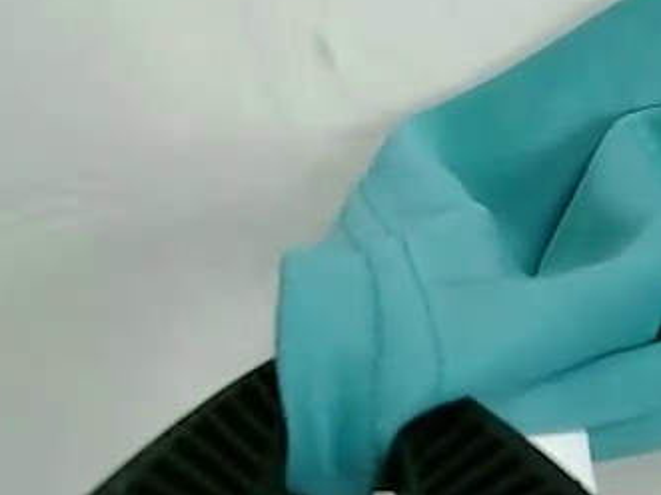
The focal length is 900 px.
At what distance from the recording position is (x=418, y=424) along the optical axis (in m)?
0.12

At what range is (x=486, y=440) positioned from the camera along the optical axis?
0.11m

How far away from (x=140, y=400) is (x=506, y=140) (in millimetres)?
135

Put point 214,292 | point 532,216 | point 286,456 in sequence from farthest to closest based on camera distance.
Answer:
1. point 214,292
2. point 532,216
3. point 286,456

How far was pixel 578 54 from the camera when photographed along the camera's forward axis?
0.721 feet

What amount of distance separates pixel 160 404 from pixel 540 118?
0.14 m

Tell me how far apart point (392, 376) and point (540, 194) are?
111 millimetres

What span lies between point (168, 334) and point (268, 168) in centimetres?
5.8

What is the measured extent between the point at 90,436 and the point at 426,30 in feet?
0.52

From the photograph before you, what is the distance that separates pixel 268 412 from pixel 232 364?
0.498 ft

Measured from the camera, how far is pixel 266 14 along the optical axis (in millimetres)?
277

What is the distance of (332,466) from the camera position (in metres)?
0.12

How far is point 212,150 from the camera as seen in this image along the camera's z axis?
0.28 meters

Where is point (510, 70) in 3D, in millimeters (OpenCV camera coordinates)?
(45, -45, 225)

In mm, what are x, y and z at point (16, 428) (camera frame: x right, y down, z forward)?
(-96, 56, 288)

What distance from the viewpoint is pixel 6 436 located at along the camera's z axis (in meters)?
0.29

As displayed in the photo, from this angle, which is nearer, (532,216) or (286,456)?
(286,456)

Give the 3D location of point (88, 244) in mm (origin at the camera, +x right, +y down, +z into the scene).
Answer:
(-75, -1, 287)

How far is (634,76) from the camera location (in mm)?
215

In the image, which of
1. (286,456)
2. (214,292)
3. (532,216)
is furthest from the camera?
(214,292)

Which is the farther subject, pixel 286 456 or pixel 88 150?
pixel 88 150

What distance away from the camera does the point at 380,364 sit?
0.12 meters

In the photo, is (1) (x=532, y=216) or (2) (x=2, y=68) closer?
(1) (x=532, y=216)
